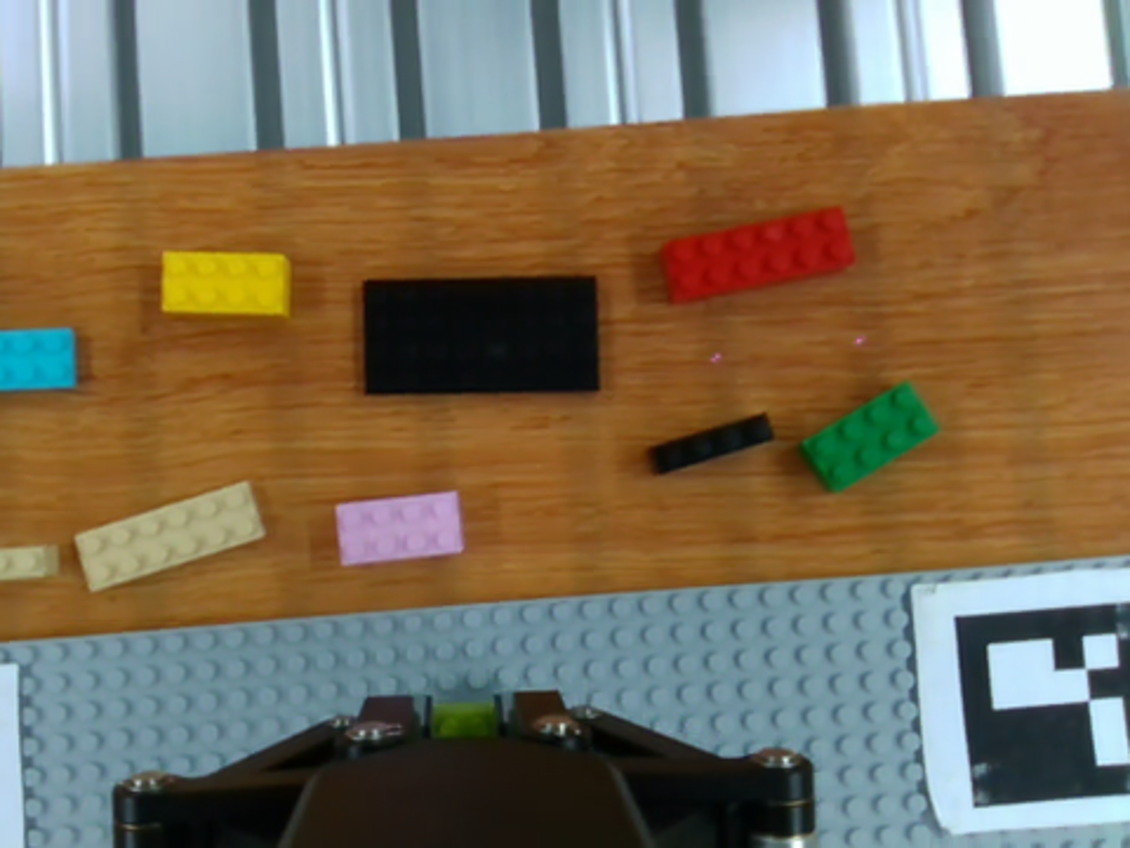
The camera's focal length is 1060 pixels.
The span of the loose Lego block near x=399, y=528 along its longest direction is 3 centimetres.
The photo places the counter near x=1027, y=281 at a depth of 29 centimetres.
